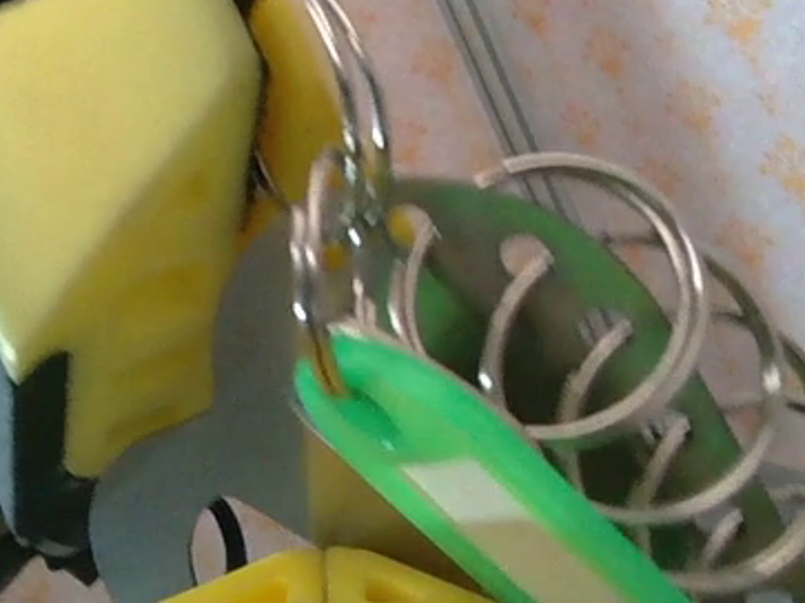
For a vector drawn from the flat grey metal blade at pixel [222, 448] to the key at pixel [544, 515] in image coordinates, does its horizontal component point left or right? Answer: right
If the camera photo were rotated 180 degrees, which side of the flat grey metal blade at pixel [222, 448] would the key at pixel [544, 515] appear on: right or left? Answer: left
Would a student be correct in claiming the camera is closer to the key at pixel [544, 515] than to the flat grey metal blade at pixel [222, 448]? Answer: yes
